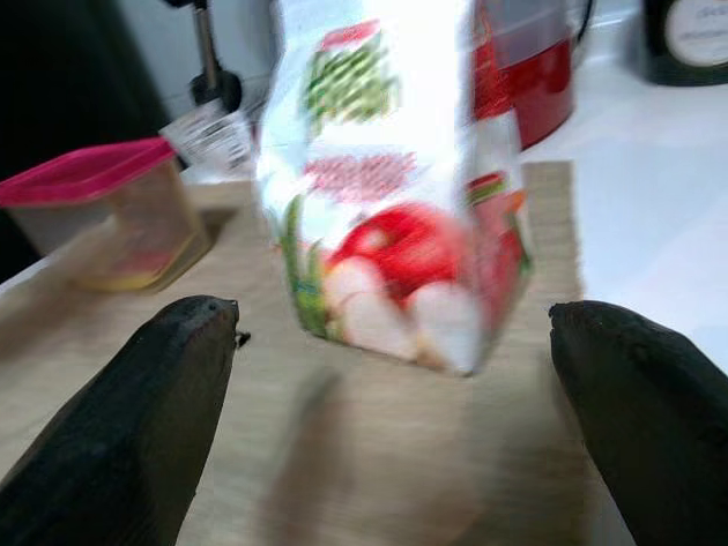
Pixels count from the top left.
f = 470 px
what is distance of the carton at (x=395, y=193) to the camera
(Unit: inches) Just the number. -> 5.3
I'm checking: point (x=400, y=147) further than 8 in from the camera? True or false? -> false
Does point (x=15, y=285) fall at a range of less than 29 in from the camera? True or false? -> true
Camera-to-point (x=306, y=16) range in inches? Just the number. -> 5.8
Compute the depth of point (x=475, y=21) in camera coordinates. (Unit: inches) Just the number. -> 5.1
